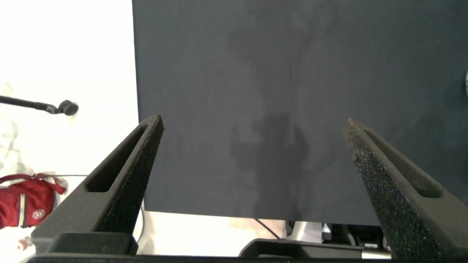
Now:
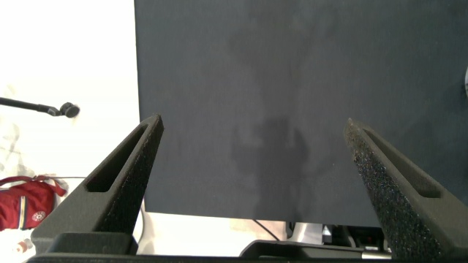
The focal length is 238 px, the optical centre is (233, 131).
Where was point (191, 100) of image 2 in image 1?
[191, 98]
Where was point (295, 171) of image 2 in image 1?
[294, 169]
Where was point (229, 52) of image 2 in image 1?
[229, 50]
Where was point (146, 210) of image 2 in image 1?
[146, 208]
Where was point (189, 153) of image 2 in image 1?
[189, 151]
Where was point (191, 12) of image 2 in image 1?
[190, 9]
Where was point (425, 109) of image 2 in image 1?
[426, 108]
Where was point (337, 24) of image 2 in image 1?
[338, 21]
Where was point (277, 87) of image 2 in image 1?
[277, 85]
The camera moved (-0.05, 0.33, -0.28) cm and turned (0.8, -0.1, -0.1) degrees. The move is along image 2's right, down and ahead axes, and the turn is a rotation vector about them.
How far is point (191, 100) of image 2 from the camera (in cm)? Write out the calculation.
In image 1: (191, 98)
Lens distortion: small
Corrected for the turn = (191, 98) rotated by (-0.8, 0.1, 0.1) degrees = (192, 101)
Disparity in x = 192 - 191 = 1 px, too small to triangulate
Depth ≈ 43.7 cm
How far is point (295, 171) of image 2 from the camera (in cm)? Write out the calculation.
In image 1: (294, 169)
Lens distortion: small
Corrected for the turn = (294, 169) rotated by (-0.8, 0.1, 0.1) degrees = (295, 173)
Disparity in y = 173 - 171 = 2 px, too small to triangulate
Depth ≈ 41.6 cm
